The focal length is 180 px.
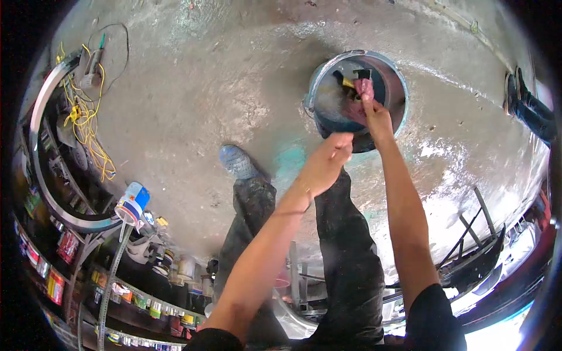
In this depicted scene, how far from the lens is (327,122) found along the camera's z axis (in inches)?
19.74

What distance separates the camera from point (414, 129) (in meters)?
0.662

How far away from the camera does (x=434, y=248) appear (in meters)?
1.863

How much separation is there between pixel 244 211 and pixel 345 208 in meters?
0.340

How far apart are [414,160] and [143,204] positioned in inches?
62.06

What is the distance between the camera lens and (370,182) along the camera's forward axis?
86.5 cm

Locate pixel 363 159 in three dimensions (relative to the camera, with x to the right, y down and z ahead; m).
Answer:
(0.338, -0.106, 0.789)

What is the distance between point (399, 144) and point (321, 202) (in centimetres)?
47.7

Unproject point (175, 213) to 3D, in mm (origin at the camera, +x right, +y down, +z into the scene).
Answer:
(-790, 214, 1047)

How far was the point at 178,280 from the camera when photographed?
138.1 cm

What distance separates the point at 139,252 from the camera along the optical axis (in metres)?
0.966

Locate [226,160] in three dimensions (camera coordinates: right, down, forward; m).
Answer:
(-0.264, -0.087, 0.697)

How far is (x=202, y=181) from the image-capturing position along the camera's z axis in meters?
0.822

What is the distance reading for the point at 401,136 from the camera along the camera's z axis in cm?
68.7

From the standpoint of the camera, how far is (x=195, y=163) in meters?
0.743
